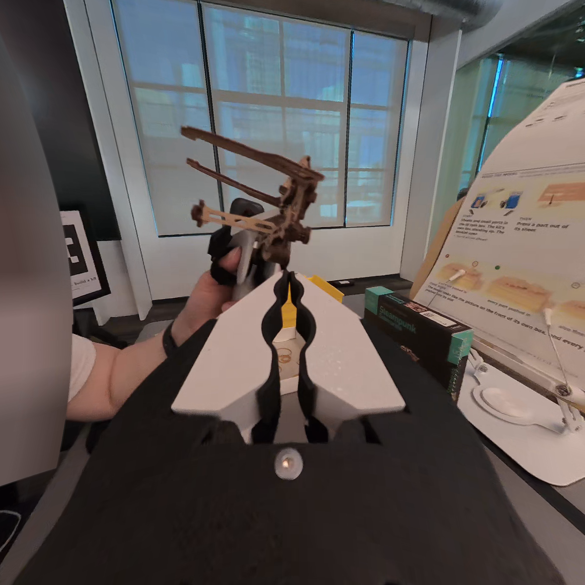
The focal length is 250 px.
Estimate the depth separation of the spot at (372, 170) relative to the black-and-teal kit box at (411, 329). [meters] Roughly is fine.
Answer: 2.79 m
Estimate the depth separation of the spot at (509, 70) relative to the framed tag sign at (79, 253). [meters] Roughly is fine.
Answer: 2.43 m
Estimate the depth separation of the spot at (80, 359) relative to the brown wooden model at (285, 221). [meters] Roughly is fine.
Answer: 0.20 m
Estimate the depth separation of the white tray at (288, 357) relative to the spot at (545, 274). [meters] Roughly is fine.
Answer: 0.25 m
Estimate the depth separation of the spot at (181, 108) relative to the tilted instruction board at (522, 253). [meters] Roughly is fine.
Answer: 2.08 m
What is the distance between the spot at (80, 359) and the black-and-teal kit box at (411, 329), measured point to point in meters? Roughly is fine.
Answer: 0.49 m
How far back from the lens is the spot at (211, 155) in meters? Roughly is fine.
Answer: 2.61 m
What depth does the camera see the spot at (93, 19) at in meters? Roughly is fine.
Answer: 2.00 m
